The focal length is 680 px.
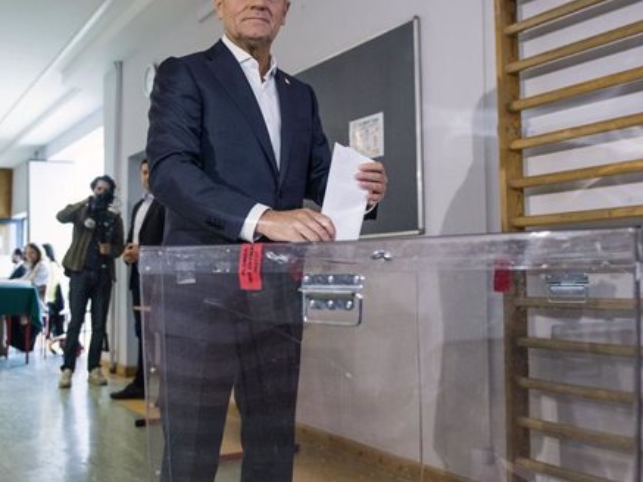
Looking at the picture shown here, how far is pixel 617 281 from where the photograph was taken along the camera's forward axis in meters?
0.59

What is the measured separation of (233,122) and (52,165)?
8781mm

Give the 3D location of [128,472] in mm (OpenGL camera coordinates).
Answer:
(-725, -874, -2594)

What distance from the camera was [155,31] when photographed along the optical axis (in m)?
4.89

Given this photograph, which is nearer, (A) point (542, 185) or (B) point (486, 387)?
(B) point (486, 387)

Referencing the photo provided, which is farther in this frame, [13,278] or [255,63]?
[13,278]

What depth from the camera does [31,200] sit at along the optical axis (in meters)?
9.11

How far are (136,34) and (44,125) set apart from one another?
4.11 metres

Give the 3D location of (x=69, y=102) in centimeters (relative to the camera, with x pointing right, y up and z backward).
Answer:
(-262, 145, -727)

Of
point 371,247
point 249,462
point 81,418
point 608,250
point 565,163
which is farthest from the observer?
point 81,418

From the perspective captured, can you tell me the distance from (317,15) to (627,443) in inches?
113

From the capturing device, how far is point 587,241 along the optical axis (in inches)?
22.6

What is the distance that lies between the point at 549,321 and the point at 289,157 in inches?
27.1

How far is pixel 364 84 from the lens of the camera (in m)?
2.80

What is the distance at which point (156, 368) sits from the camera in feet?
2.95

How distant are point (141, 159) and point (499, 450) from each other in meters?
4.82

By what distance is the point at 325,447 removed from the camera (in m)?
0.89

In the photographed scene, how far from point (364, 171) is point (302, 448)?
408mm

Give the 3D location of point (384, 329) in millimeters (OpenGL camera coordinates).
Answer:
(77, -108, -827)

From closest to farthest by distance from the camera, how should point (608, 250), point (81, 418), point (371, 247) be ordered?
point (608, 250), point (371, 247), point (81, 418)

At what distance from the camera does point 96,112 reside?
7.71 m

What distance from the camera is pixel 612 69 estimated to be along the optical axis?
1.84 m

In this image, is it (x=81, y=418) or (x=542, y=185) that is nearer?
(x=542, y=185)
